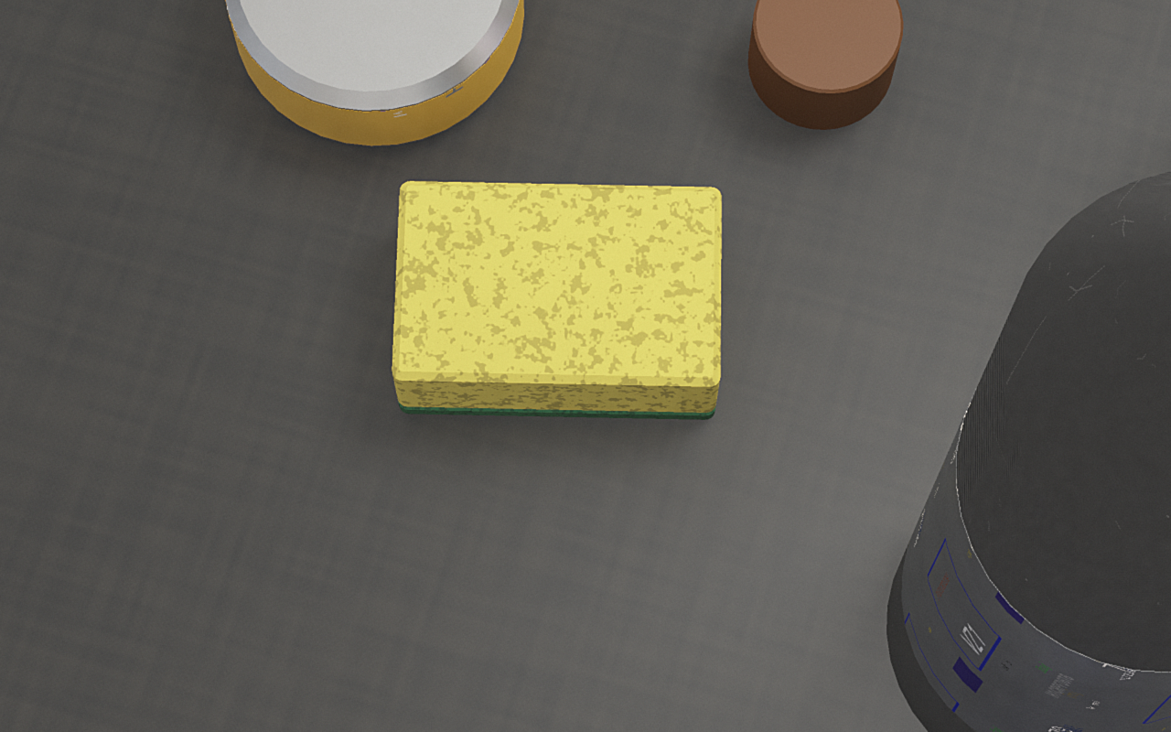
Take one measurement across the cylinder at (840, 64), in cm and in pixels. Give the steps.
True size ≈ 4.3 cm
Opposite edges: (748, 64), (895, 64)
Apparent size = 895 - 748 = 147 px
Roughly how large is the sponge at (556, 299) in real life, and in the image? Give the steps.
True size ≈ 8.9 cm
Opposite edges: (395, 297), (720, 303)
Apparent size = sqrt((720 - 395)^2 + (303 - 297)^2) = 325 px
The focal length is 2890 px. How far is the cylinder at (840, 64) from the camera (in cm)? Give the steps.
Distance = focal length * true size / apparent size = 2890 * 4.3 / 147 = 84.5 cm
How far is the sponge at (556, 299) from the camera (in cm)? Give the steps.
Distance = focal length * true size / apparent size = 2890 * 8.9 / 325 = 79.1 cm
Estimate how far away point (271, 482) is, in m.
0.807
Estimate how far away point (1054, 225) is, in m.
0.831
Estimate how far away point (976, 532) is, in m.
0.633
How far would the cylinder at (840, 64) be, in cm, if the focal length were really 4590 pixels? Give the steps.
Distance = focal length * true size / apparent size = 4590 * 4.3 / 147 = 134.3 cm
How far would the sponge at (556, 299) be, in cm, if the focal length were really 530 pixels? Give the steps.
Distance = focal length * true size / apparent size = 530 * 8.9 / 325 = 14.5 cm
